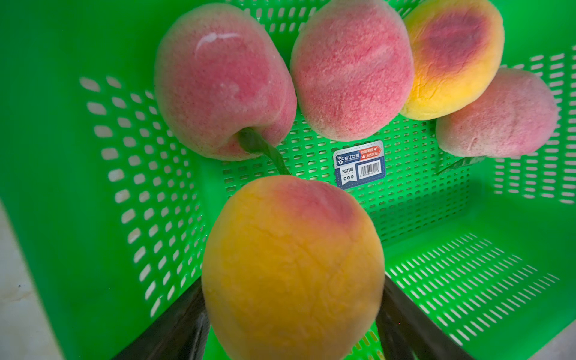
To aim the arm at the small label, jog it 63mm to the right and 12mm up.
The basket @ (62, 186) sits 89mm from the gripper's fingertips.
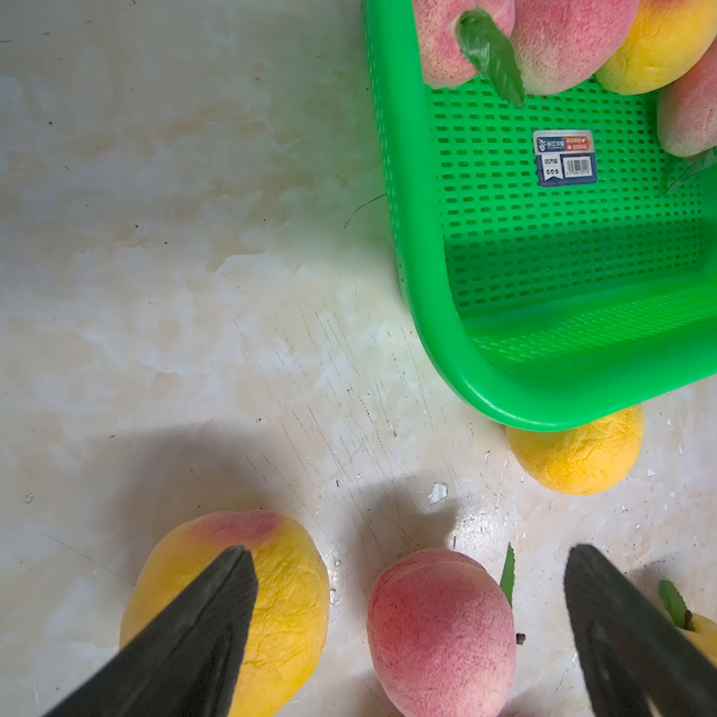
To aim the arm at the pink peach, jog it 17mm to the right and 100mm down.
